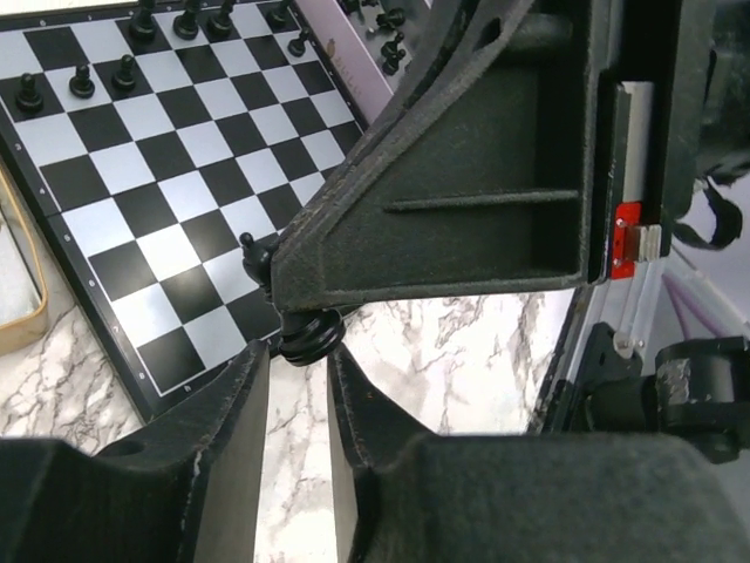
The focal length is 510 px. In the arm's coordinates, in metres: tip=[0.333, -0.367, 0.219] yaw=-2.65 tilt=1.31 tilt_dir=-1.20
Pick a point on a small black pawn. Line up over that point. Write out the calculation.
Small black pawn: at (28, 96)
Where the gripper would land: (296, 351)
Gap right in the image ≈ -0.116 m
Gap up in the image ≈ 0.192 m
Image right, in the arm's axes = (cos(yaw), sin(yaw)) = (cos(-2.65), sin(-2.65)) = (-0.882, -0.472)
Image up, in the arm's axes = (-sin(yaw), cos(yaw)) = (0.472, -0.882)
Move = gap right * image right + gap up * image up = -0.116 * (-0.882, -0.472) + 0.192 * (0.472, -0.882) = (0.193, -0.115) m
Goal = tip + move = (0.333, -0.367) + (0.193, -0.115) = (0.526, -0.482) m
Distance to move = sqrt(0.193^2 + (-0.115)^2) = 0.225 m
Lined up before moving (within 0.02 m)? 0.225 >= 0.02, so no
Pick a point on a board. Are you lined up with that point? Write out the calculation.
Board: at (172, 164)
Where the gripper would land: (296, 351)
Gap right in the image ≈ -0.023 m
Gap up in the image ≈ 0.177 m
Image right, in the arm's axes = (cos(yaw), sin(yaw)) = (cos(-2.65), sin(-2.65)) = (-0.882, -0.472)
Image up, in the arm's axes = (-sin(yaw), cos(yaw)) = (0.472, -0.882)
Move = gap right * image right + gap up * image up = -0.023 * (-0.882, -0.472) + 0.177 * (0.472, -0.882) = (0.104, -0.145) m
Goal = tip + move = (0.333, -0.367) + (0.104, -0.145) = (0.437, -0.512) m
Distance to move = sqrt(0.104^2 + (-0.145)^2) = 0.178 m
Lined up (within 0.02 m)? 0.178 >= 0.02, so no
